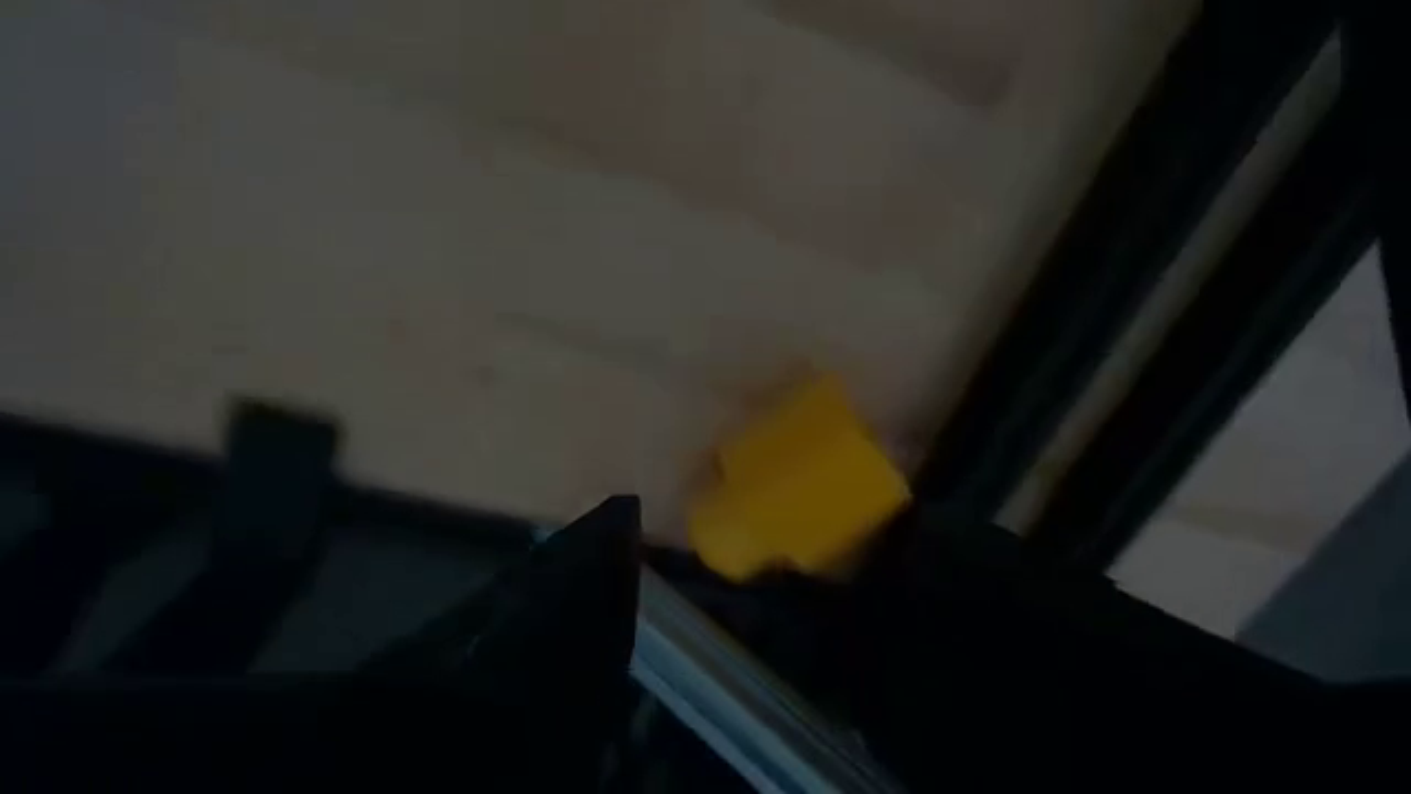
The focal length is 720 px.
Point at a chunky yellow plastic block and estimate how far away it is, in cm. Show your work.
Location: (810, 488)
Endpoints: (702, 560), (872, 441)
Span in the image = √((872 − 702)² + (560 − 441)²) = 208 px
True span ≈ 5.7 cm
Depth = focal length × true span ÷ span in the image = 720 × 5.7 ÷ 208 = 19.7 cm
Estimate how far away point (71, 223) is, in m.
0.155
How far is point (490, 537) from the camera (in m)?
0.214
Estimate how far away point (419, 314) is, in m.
0.177
